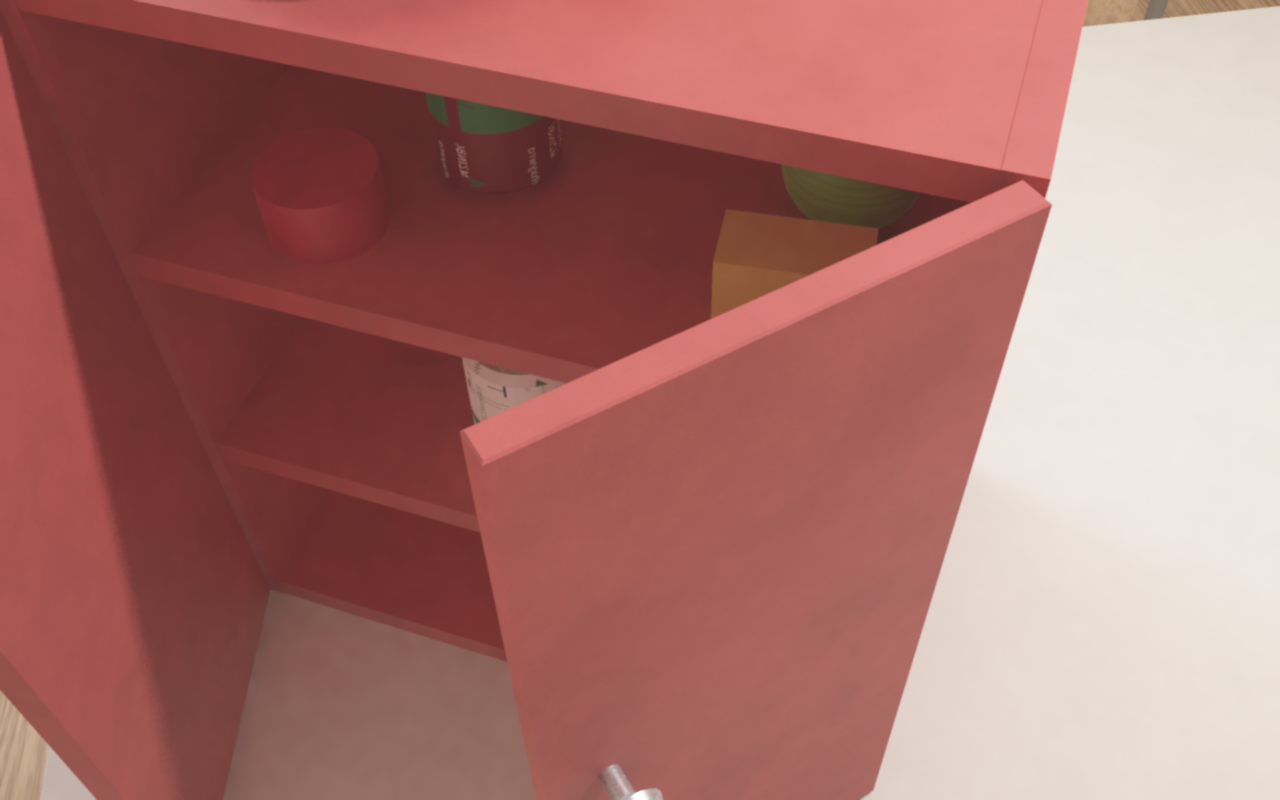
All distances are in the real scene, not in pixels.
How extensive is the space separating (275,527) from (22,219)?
0.337 meters

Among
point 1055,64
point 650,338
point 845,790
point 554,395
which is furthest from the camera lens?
point 845,790

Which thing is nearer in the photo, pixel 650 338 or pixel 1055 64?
pixel 1055 64

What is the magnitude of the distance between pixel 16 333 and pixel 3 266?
1.12 inches

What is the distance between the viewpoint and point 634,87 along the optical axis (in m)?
0.443

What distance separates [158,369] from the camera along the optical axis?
2.188 ft

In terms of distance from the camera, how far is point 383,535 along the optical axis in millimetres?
864

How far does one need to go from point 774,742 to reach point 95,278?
1.284 ft

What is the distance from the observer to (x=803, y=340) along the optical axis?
379 mm

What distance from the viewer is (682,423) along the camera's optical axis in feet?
1.230

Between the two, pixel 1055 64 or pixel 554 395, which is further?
pixel 1055 64

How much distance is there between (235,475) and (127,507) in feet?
0.434

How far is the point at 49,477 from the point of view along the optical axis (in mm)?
548

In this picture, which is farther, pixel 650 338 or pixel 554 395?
pixel 650 338

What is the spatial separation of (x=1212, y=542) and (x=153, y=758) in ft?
2.255

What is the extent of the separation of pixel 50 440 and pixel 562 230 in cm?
25.1

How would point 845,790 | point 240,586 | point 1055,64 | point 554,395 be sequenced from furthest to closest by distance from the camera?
point 240,586, point 845,790, point 1055,64, point 554,395

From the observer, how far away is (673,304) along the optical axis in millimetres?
583

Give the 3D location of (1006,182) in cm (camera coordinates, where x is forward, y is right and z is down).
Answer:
(41.3, 12.0, -7.1)

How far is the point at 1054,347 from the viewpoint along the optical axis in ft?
3.231

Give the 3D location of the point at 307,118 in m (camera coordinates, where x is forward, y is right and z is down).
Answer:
(0.678, -0.179, -0.152)

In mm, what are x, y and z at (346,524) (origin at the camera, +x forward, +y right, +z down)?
(871, -203, 86)

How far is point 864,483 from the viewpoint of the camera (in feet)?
1.530
